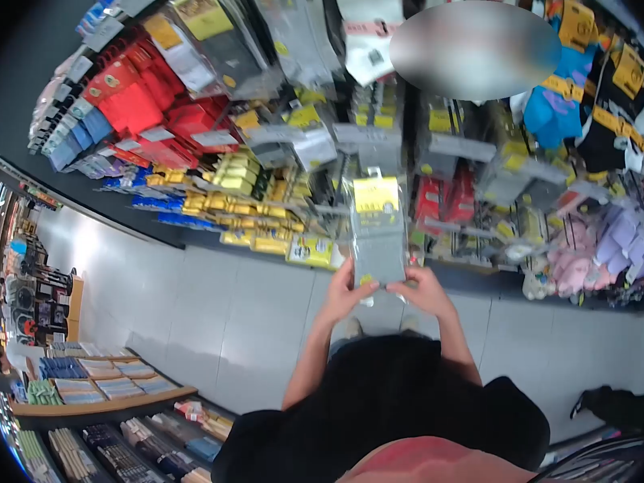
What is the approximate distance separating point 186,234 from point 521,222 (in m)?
2.234

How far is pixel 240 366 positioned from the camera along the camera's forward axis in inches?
58.13

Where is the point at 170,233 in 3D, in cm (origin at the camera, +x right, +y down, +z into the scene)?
(-138.4, -7.7, 194.9)

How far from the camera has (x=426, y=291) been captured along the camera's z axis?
40.7 cm

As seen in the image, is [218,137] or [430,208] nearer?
[218,137]

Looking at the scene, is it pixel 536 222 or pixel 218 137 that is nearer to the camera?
pixel 218 137

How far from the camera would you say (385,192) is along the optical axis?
0.387 metres

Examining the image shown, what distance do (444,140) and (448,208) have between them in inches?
19.83

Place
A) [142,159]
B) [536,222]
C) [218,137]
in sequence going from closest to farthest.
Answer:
[218,137], [536,222], [142,159]

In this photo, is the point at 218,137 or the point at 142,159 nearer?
the point at 218,137

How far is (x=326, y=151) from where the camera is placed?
1.954ft

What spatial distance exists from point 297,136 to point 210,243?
1.698m

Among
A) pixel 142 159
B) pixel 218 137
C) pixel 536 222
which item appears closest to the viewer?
pixel 218 137

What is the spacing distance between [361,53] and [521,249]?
857 mm

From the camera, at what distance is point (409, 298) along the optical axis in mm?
414

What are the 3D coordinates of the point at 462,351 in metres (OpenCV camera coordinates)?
(0.267, 0.211, 0.382)

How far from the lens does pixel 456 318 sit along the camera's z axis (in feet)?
1.293

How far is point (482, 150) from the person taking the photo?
0.298 metres

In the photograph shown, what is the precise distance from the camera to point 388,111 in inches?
17.36

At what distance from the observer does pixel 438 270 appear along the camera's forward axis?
1.512 m

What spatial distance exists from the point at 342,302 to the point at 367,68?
1.223 ft

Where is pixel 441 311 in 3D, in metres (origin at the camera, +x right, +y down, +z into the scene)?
(0.218, 0.127, 0.400)

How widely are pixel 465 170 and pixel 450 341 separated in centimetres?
54.6
